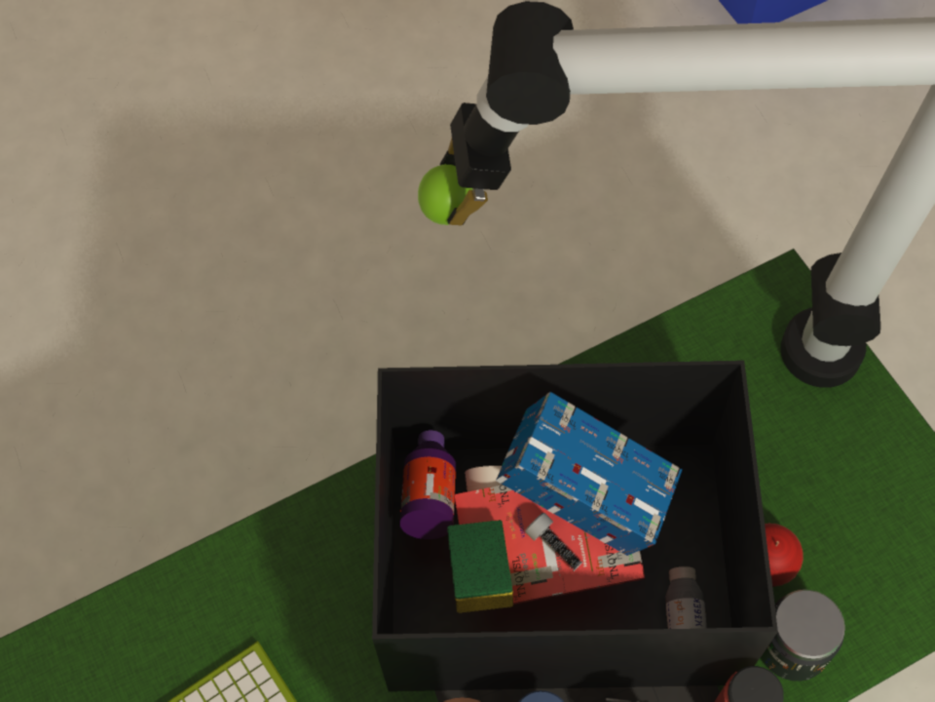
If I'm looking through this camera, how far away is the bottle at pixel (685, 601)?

150 centimetres

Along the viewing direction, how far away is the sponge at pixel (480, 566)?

141 centimetres

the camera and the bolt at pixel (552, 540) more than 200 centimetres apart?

no

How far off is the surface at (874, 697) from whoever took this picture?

214 centimetres

